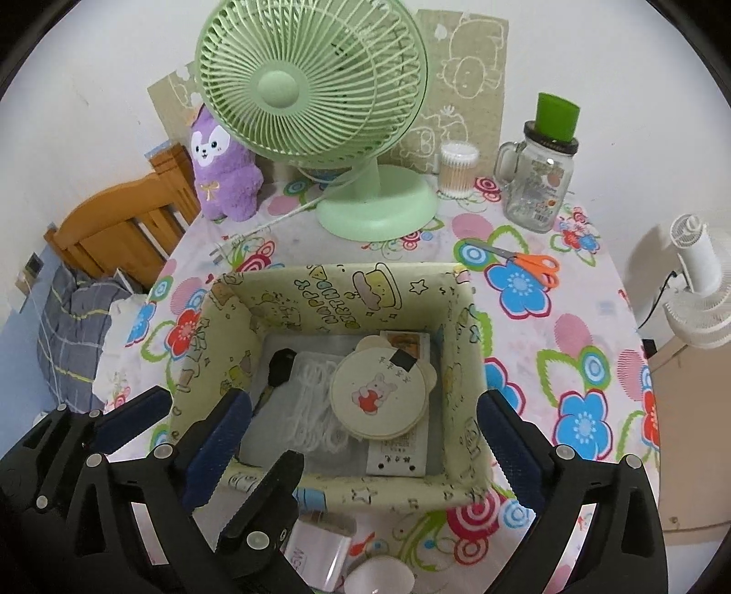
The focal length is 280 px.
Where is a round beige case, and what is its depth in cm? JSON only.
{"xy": [379, 399], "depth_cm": 19.8}
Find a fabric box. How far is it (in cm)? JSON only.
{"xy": [341, 298], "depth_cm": 21.8}
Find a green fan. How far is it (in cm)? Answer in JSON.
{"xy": [313, 83], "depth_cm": 15.1}
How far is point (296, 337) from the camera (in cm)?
26.6
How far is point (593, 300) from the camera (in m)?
0.26
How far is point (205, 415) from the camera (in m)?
0.17
